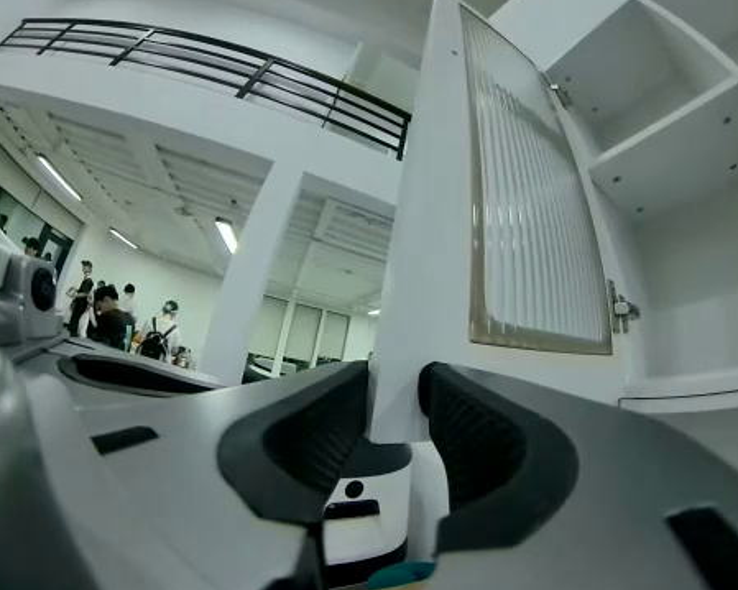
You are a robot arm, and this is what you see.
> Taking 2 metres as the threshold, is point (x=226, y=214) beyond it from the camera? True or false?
True
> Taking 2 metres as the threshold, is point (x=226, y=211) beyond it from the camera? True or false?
True
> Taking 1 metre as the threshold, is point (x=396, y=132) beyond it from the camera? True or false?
True
